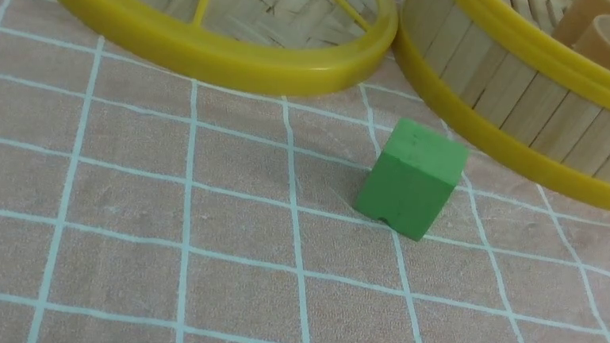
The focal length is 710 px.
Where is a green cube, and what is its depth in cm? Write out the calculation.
Position in the image: (411, 178)
Endpoints: (387, 224), (438, 133)
Size in pixels = √((438 - 387)² + (224 - 133)²) = 104 px
Physical size ≈ 4.6 cm
Depth = focal length × physical size / size in pixels = 710 × 4.6 / 104 = 31.4 cm
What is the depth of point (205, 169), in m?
0.313
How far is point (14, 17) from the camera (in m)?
0.344
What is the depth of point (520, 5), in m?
0.463
